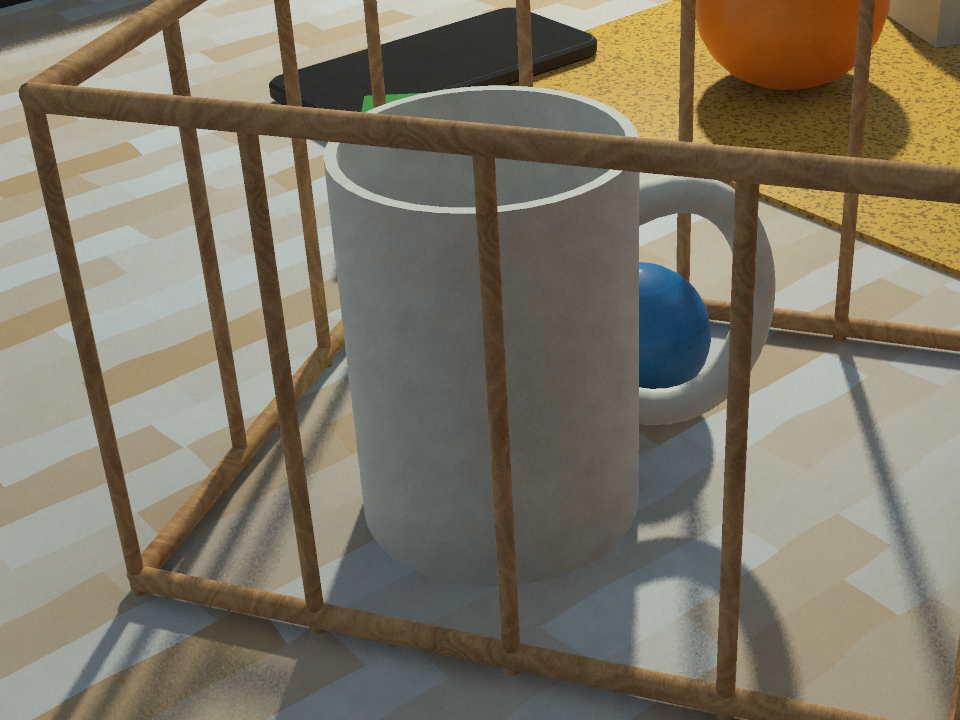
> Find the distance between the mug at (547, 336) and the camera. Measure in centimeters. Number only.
35.4
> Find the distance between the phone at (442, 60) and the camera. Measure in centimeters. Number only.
68.9
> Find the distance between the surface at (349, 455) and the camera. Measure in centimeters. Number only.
44.3
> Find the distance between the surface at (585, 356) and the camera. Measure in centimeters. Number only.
36.2
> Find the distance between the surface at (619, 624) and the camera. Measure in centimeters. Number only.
37.5
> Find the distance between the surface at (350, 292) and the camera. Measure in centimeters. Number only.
36.7
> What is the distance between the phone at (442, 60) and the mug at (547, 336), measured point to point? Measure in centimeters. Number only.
36.1
